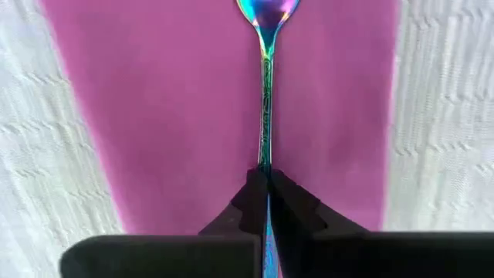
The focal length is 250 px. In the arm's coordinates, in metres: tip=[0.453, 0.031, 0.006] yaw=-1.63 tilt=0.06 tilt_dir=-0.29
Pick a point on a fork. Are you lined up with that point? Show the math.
Fork: at (265, 116)
Where the gripper would land: (268, 176)
Offset right in the image ≈ -0.002 m
Offset up in the image ≈ 0.029 m
Image right, in the arm's axes = (cos(yaw), sin(yaw)) = (cos(-1.63), sin(-1.63)) = (-0.059, -0.998)
Image up, in the arm's axes = (-sin(yaw), cos(yaw)) = (0.998, -0.059)
Move = offset right × image right + offset up × image up = -0.002 × (-0.059, -0.998) + 0.029 × (0.998, -0.059) = (0.029, 0.000) m
Goal = tip + move = (0.453, 0.031) + (0.029, 0.000) = (0.482, 0.031) m
Distance to move = √(0.029² + 0.000²) = 0.029 m
Lined up (within 0.02 m)? 0.029 ≥ 0.02, so no
